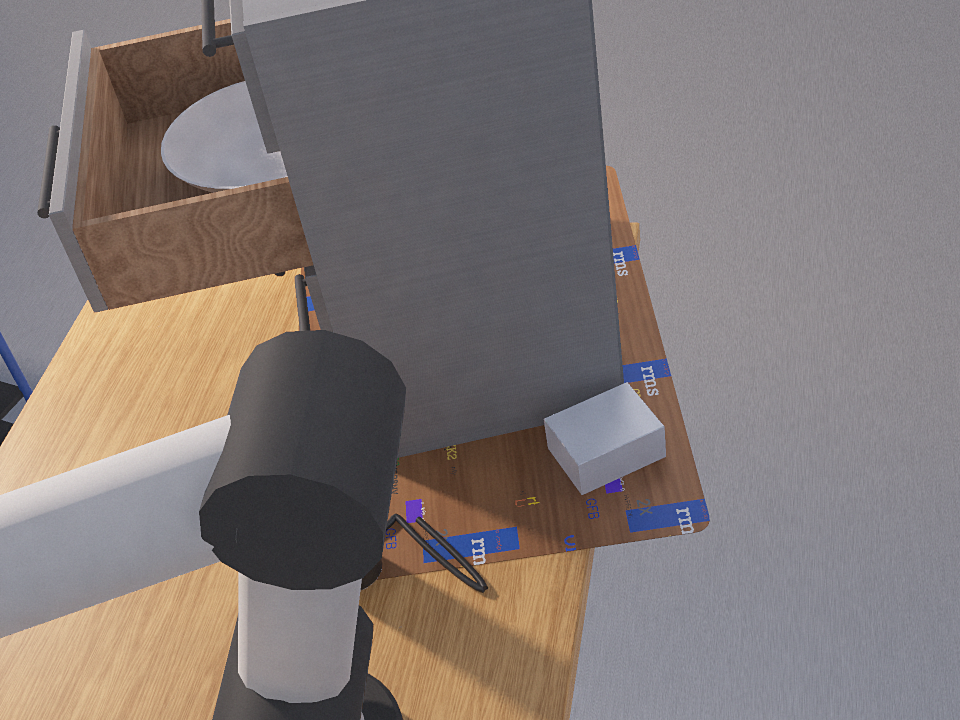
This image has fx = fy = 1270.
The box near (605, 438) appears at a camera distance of 1.17 m.
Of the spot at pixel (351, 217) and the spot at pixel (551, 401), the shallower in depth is the spot at pixel (351, 217).
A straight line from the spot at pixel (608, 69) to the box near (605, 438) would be 2.31 m long.
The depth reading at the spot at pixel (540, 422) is 1.25 m.
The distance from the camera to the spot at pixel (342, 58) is 0.95 m.
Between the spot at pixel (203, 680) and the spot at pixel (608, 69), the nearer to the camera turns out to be the spot at pixel (203, 680).
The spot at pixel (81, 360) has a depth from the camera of 1.42 m.
